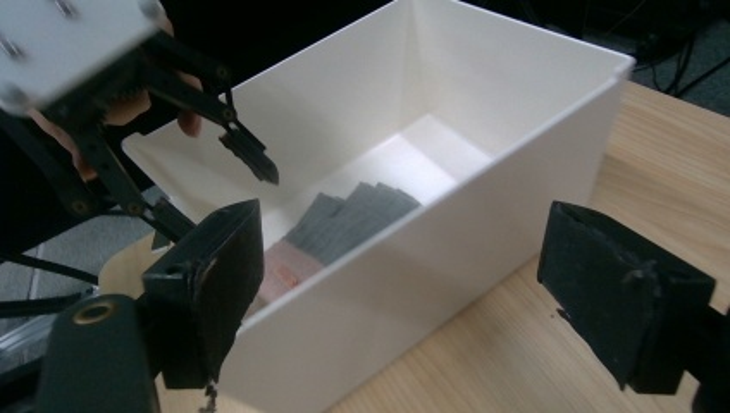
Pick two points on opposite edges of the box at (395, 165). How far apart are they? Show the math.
Real size: about 25.3 cm
Edge pixels: (329, 37), (467, 303)
Apparent size = sqrt((467 - 329)^2 + (303 - 37)^2) = 300 px
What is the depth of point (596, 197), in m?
0.322
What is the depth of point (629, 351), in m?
0.070
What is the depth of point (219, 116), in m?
0.210
